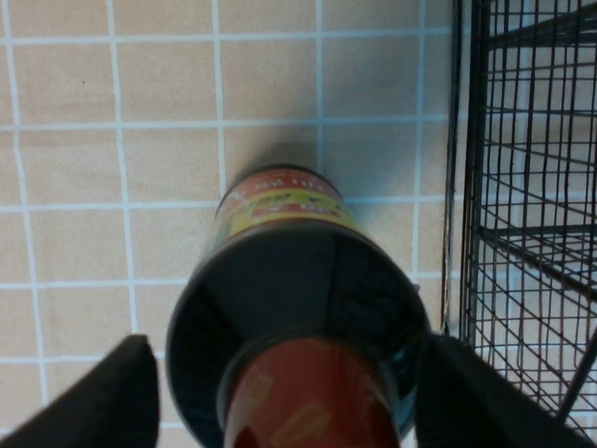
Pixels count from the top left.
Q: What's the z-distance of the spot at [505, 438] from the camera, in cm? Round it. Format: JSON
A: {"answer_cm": 8}
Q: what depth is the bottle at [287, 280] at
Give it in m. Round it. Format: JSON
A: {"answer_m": 0.13}
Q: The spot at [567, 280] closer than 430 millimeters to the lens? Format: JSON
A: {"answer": true}
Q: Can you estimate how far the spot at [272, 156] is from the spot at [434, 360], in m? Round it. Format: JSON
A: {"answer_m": 0.20}
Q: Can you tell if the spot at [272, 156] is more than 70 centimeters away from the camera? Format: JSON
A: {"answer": false}
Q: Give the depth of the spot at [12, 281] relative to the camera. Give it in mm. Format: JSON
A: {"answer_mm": 303}
